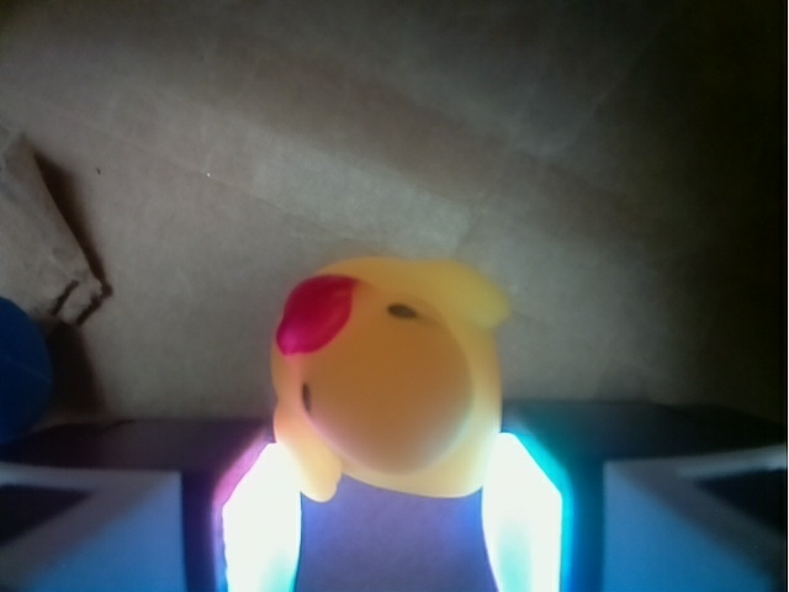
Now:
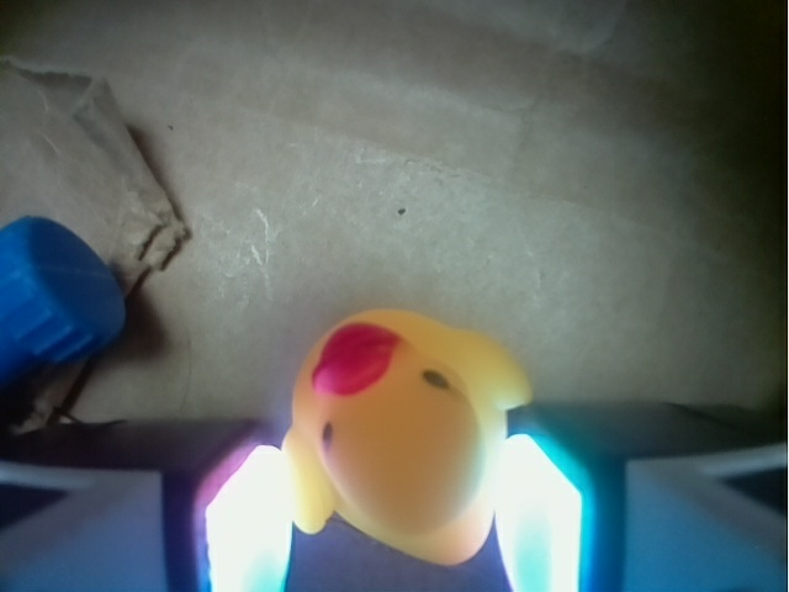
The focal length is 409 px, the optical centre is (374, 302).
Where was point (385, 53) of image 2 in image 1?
[334, 122]
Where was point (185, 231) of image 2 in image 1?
[104, 289]
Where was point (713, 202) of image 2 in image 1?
[653, 317]
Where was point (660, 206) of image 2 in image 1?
[597, 315]
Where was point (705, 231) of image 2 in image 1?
[640, 344]
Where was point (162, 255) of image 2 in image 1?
[77, 313]
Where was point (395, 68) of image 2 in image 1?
[343, 140]
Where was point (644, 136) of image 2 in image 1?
[593, 243]
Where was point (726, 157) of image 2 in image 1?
[677, 274]
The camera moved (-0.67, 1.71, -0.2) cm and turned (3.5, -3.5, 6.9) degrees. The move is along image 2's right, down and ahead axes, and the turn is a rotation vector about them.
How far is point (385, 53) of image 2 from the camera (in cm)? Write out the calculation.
Same point in image 1: (334, 122)
Lens distortion: small
Without the rotation = (334, 122) rotated by (-3.5, 3.5, -6.9) degrees = (341, 156)
Shift in y = 156 - 53 = 103 px
Pixels from centre = 156 - 302 = -146 px
Depth = (focal length * move down - pixels from centre * move ahead) / shift = (409 * 1.71 - (-146) * (-0.2)) / 103 = (699.39 - 29.2) / 103 = 670.19 / 103 = 6.5 cm
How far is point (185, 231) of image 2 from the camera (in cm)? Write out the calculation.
Same point in image 1: (104, 289)
Lens distortion: too large to triangulate
Estimated depth ≈ 6.4 cm
